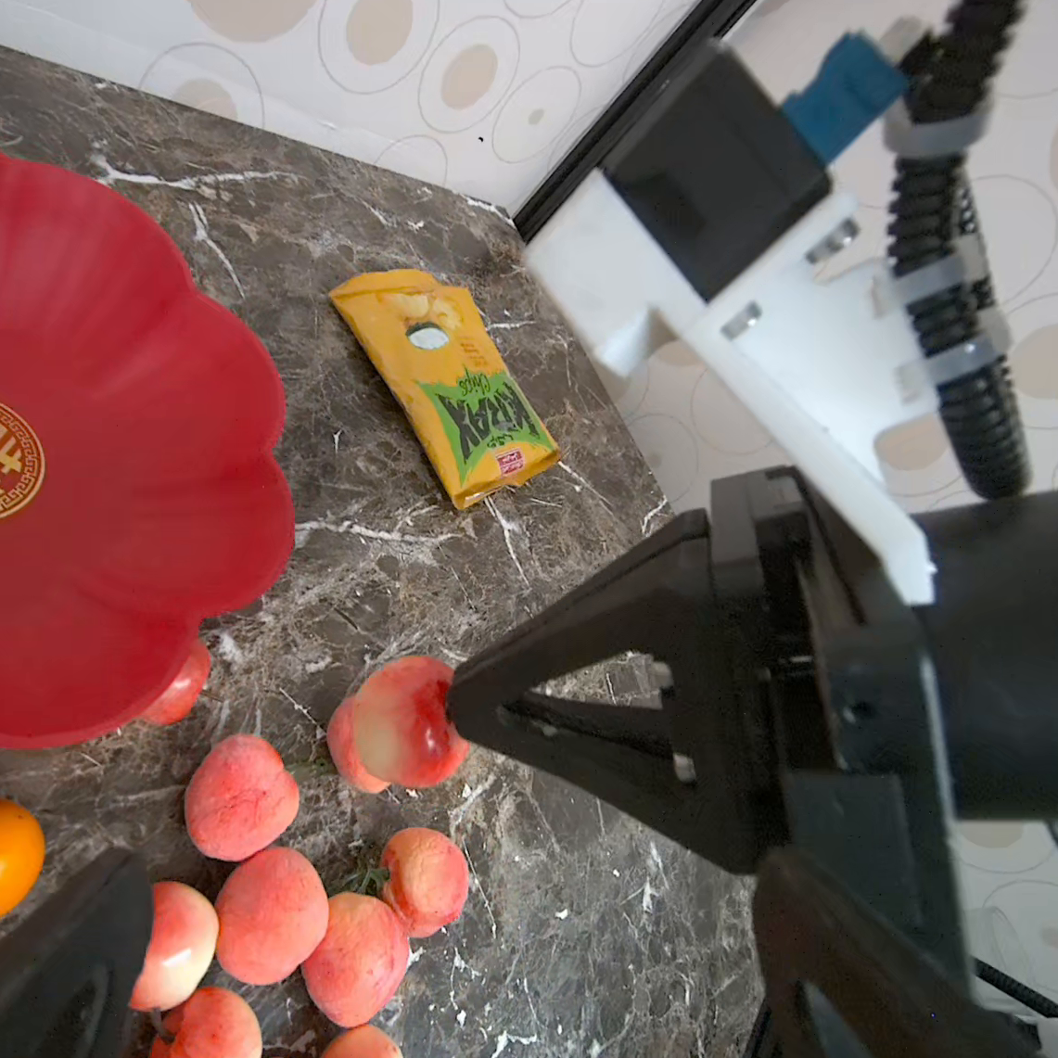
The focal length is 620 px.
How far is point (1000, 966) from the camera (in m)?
0.61
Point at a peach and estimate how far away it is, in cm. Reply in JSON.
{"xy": [238, 790], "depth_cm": 23.5}
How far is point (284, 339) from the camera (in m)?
0.41
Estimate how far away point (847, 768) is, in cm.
9.2
